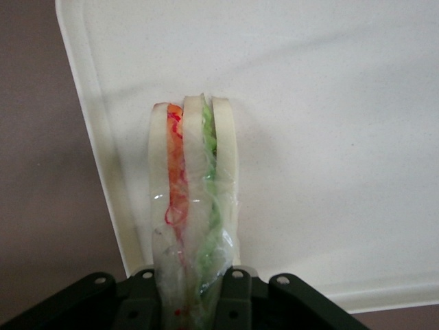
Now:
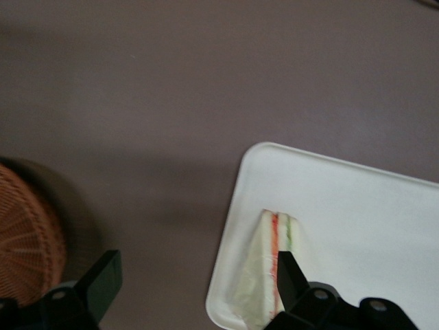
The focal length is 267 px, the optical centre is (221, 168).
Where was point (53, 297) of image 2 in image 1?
on the gripper
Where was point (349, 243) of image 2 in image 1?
[333, 101]
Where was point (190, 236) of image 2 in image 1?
[60, 213]
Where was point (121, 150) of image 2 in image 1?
out of view
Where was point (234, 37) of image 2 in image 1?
out of view
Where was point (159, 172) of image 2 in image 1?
out of view
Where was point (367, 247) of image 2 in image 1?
[367, 93]
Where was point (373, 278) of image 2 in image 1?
[397, 145]
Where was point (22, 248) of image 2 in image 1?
out of view
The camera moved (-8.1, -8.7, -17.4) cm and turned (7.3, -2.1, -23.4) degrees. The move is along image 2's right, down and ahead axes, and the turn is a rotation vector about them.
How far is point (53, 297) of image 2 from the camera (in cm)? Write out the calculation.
Same point in image 1: it moves with the camera, so can't triangulate
Depth ≈ 10.1 cm
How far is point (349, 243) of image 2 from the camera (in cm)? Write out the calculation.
Same point in image 1: (333, 101)
Lens distortion: small
With the camera's turn undone = (333, 101) rotated by (-7.3, 2.1, 23.4) degrees = (354, 186)
Parallax in y = 186 − 243 = -57 px
Pixels from centre = 186 − 168 = 18 px
Depth = (focal length × move down − pixels from centre × move ahead) ÷ parallax = (267 × (-8.7) − 18 × (-17.4)) ÷ (-57) = (-2322.9 − (-313.2)) ÷ (-57) = -2009.7 ÷ (-57) = 35.3 cm
